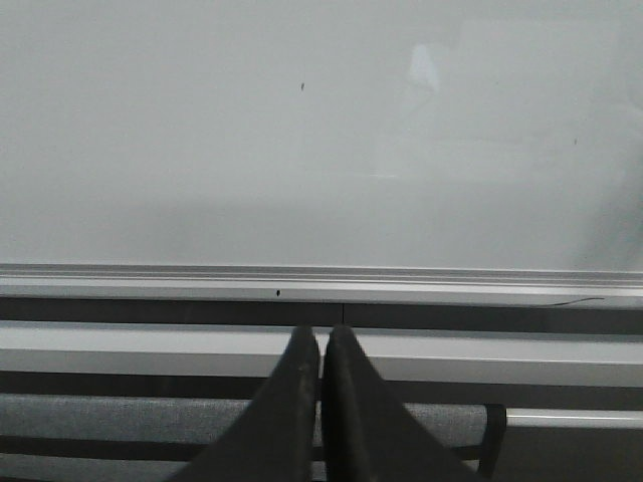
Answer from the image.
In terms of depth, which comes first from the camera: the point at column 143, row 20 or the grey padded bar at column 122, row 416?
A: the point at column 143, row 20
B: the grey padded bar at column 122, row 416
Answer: A: the point at column 143, row 20
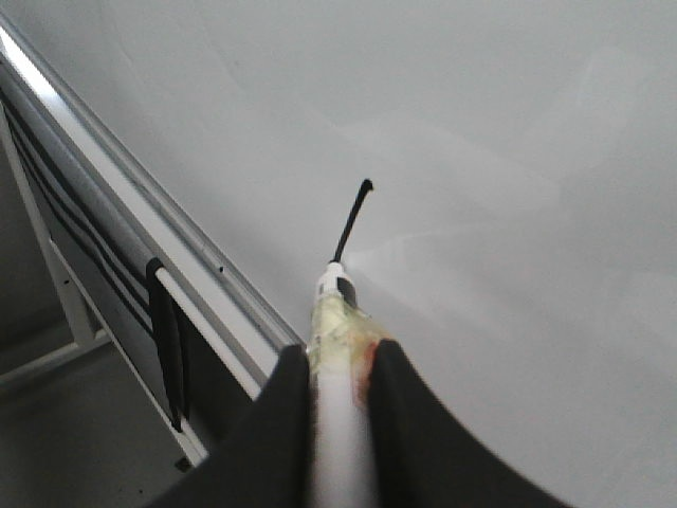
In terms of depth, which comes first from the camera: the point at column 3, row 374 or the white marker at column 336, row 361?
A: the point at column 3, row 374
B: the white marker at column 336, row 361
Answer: B: the white marker at column 336, row 361
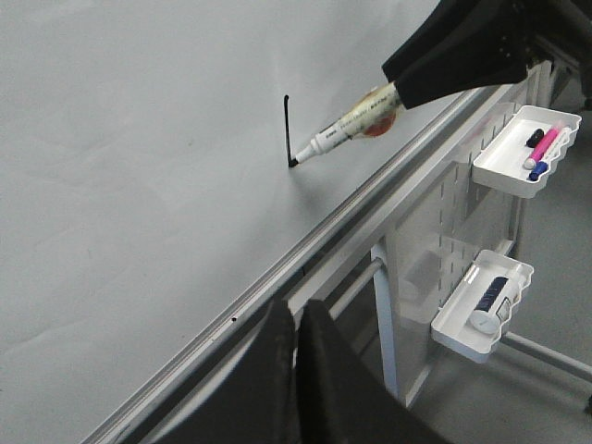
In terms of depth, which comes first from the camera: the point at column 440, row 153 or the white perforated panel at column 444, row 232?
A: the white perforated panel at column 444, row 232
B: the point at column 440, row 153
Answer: B: the point at column 440, row 153
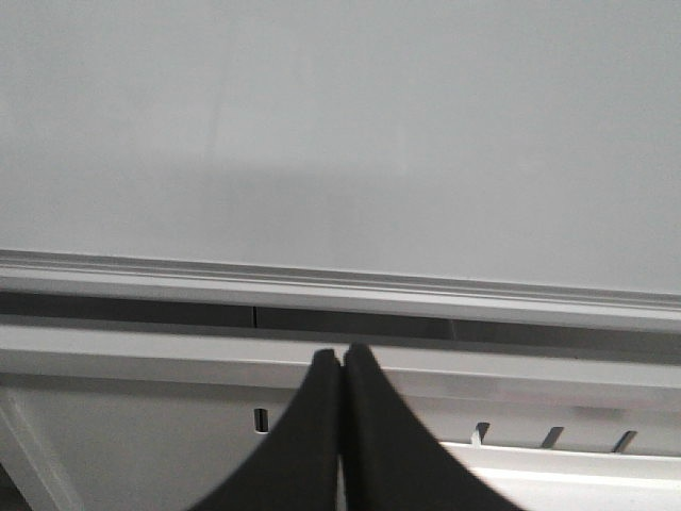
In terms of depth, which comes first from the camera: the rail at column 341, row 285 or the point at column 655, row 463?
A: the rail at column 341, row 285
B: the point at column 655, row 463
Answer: A: the rail at column 341, row 285
